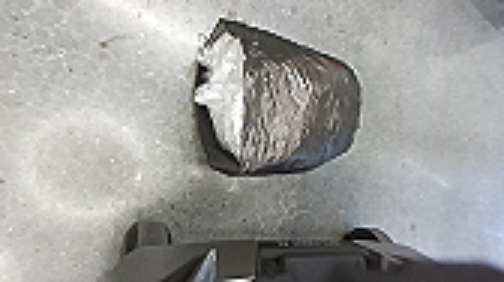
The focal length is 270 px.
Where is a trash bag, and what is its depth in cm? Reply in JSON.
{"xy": [277, 103], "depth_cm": 47.9}
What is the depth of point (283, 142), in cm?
48.3
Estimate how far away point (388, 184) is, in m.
0.92
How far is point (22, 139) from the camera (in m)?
0.49
